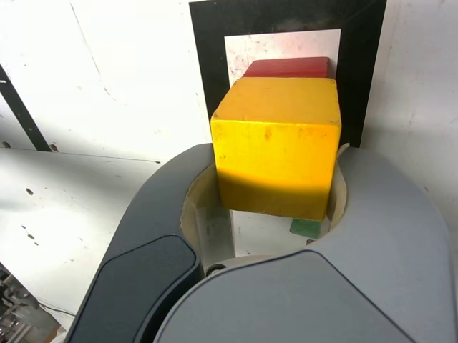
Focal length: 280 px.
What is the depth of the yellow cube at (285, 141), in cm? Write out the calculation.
Real size ≈ 4.1 cm
Edges: (211, 130), (337, 149)
Apparent size = sqrt((337 - 211)^2 + (149 - 130)^2) = 127 px
Depth = focal length * real size / apparent size = 280 * 4.1 / 127 = 9.0 cm
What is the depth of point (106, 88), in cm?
20.2
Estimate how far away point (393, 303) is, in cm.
5.3
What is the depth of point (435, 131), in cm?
15.4
